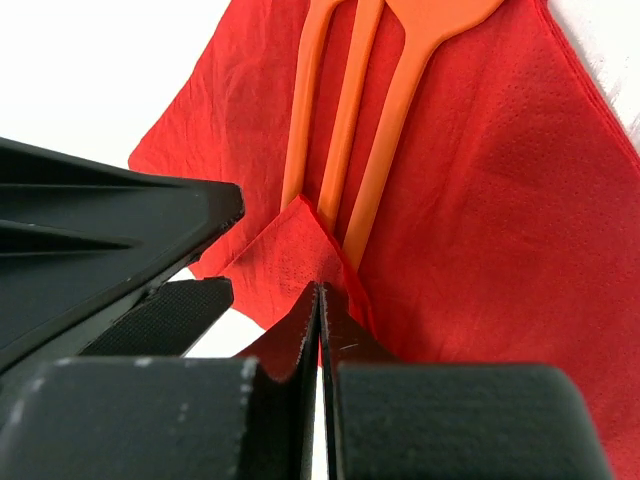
- Measured from the camera, is the point at (139, 152) farther than the point at (456, 305)? Yes or no?
- Yes
- What depth would a depth sensor at the camera report for the point at (331, 279)? No need to be exact.
- Close to 0.15 m.
- How far is the point at (62, 305) from where the picture was taken? No need to be exact.
- Around 0.09 m.
